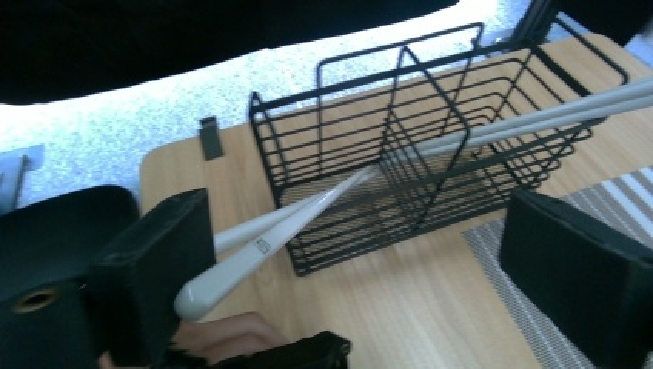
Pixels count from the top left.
The distance from the camera to the surface at 307,260 is 27 centimeters.
The distance of the surface at 54,216 from the surface at 616,91 is about 42 centimeters.
The photo places the surface at 370,325 at a depth of 26 centimeters.
In camera coordinates, the surface at 324,248 has a depth of 29 centimeters.
